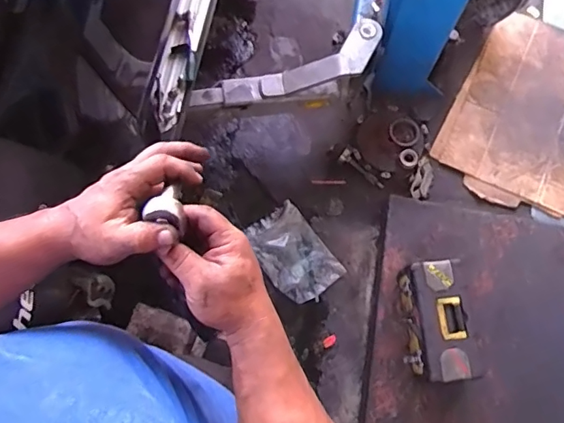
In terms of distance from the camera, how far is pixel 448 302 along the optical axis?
1.478 meters

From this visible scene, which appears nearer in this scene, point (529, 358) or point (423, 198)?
point (529, 358)

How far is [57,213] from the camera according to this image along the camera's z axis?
1.486 feet

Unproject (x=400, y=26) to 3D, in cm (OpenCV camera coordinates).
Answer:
(37.3, -58.3, 157.7)

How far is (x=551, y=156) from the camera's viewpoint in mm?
1881

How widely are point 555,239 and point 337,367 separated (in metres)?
0.859

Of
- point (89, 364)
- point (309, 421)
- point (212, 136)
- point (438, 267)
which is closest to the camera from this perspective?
point (89, 364)

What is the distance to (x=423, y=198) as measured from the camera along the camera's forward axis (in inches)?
71.52

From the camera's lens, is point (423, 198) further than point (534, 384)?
Yes

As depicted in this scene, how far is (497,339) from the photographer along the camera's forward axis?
160.5cm

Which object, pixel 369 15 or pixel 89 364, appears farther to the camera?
pixel 369 15

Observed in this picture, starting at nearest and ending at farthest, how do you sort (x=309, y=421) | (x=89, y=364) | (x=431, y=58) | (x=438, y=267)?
(x=89, y=364), (x=309, y=421), (x=438, y=267), (x=431, y=58)

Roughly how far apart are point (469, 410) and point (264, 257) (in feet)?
2.641

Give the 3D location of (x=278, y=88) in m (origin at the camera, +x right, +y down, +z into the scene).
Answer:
(-0.012, -0.396, 1.612)

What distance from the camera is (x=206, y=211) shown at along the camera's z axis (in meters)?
0.455

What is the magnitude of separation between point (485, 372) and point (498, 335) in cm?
12.8

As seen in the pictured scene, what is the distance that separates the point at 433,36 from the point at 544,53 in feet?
2.384

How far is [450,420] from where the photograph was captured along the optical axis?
1.505 metres

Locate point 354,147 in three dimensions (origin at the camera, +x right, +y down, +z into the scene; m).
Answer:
(0.269, -0.235, 1.850)

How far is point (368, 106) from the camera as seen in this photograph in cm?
187.3

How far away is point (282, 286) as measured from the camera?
1.746 metres

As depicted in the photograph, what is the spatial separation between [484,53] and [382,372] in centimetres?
131.9

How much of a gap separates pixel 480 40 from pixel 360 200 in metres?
0.868
